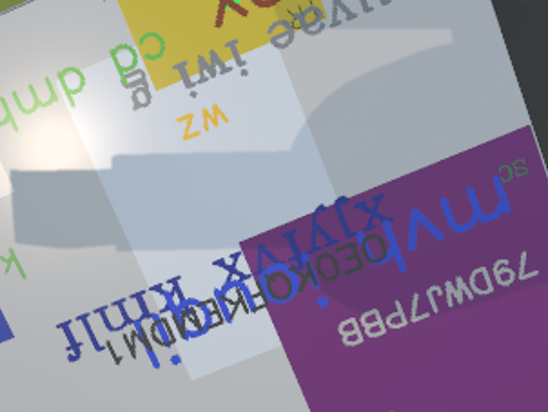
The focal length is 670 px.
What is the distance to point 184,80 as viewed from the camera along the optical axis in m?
0.153

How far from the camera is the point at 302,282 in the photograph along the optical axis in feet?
0.546

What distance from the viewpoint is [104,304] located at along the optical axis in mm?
163

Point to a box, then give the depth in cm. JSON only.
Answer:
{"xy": [227, 224], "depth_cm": 16.2}

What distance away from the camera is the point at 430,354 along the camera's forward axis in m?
0.174

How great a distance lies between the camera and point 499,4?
0.228m

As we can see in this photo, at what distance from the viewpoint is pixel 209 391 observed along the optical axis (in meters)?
0.170

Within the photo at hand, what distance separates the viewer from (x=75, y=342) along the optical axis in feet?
0.539

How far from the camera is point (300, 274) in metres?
0.166
